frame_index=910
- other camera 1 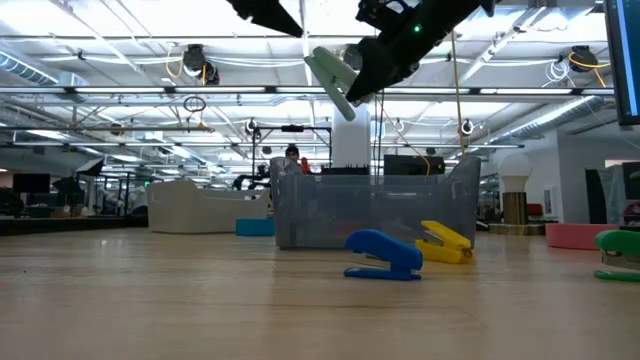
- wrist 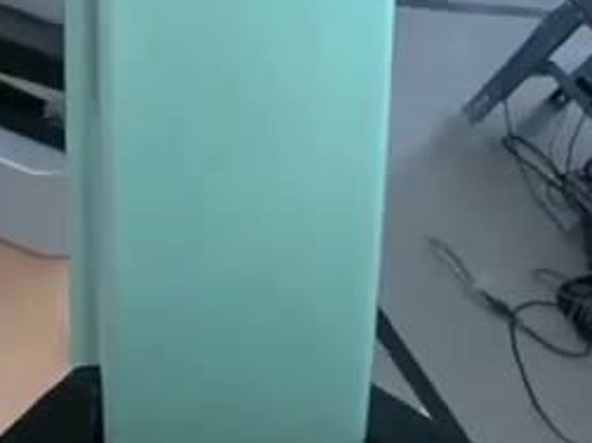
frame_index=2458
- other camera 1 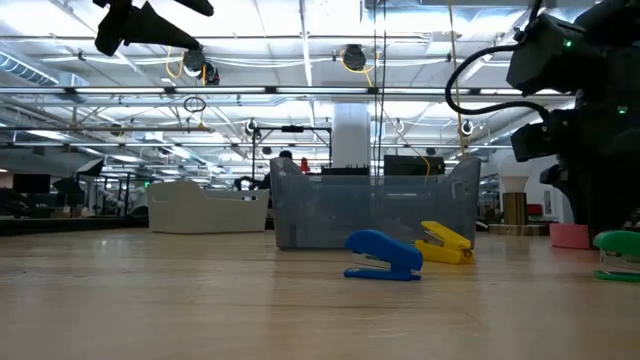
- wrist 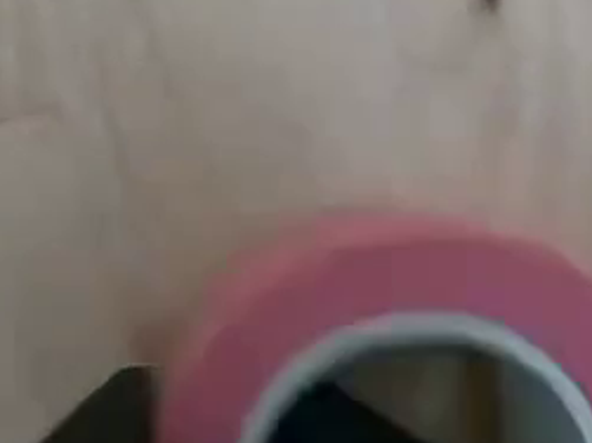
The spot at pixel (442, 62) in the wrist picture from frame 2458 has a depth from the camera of 11 centimeters.
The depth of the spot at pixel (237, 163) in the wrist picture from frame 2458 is 11 centimeters.
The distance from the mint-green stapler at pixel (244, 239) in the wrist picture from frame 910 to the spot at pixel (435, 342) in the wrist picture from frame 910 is 193 centimeters.
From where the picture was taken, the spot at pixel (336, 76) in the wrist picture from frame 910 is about 8 centimeters away.
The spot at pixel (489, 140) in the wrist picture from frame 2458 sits 11 centimeters from the camera.
